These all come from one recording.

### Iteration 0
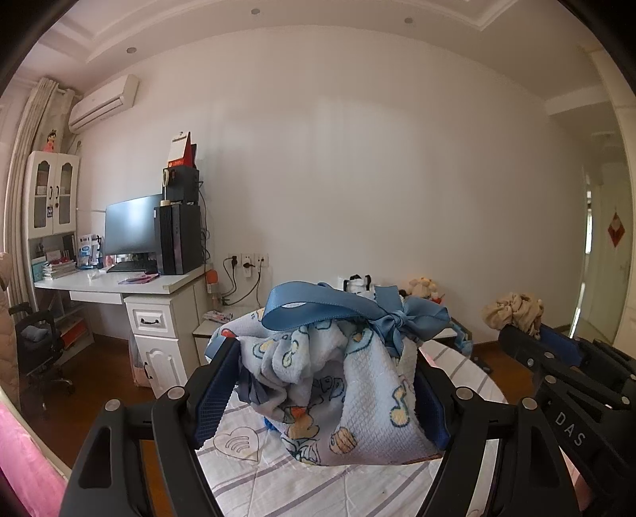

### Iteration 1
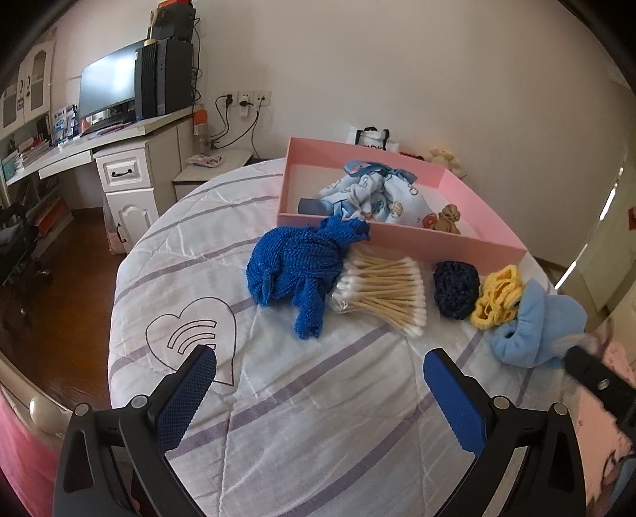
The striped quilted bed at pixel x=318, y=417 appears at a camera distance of 0.13 m.
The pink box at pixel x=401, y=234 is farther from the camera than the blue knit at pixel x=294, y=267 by 0.04 m.
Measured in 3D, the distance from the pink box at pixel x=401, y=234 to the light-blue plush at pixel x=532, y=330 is 0.14 m.
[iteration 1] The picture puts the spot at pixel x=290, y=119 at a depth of 1.24 m.
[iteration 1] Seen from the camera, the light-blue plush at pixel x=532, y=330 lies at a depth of 0.14 m.

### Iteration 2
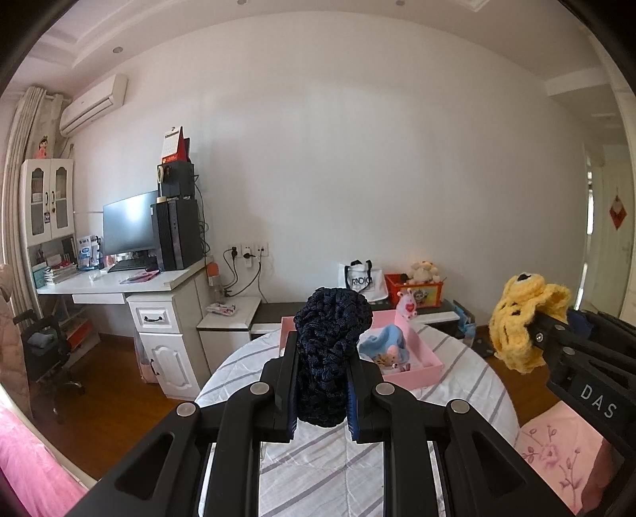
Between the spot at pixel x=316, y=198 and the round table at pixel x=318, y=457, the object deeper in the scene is the spot at pixel x=316, y=198.

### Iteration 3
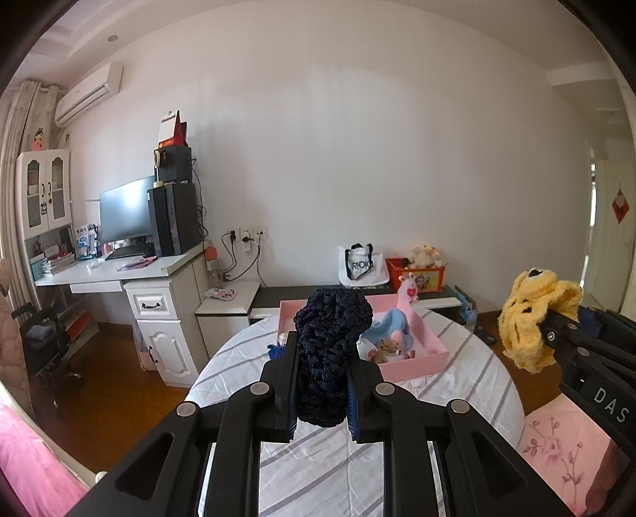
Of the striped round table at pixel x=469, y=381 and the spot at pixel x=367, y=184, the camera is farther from the spot at pixel x=367, y=184.
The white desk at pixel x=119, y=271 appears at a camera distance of 1.06 m.
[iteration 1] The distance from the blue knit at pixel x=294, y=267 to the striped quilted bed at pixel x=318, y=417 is 0.10 m.
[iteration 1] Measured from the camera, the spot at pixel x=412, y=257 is 0.22 m away.
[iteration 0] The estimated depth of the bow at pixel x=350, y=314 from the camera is 0.09 m.
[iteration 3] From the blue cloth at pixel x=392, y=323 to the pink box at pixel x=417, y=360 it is 0.13 m.
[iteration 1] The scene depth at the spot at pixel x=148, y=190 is 0.91 m.
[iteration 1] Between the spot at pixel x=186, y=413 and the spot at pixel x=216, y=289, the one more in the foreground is the spot at pixel x=186, y=413.
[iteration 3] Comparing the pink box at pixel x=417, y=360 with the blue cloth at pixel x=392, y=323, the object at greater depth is the blue cloth.
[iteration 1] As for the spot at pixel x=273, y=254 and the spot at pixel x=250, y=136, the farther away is the spot at pixel x=250, y=136.
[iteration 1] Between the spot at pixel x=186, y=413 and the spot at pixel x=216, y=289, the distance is 0.13 m.
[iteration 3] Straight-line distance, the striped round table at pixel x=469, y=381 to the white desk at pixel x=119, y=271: 1.57 m.
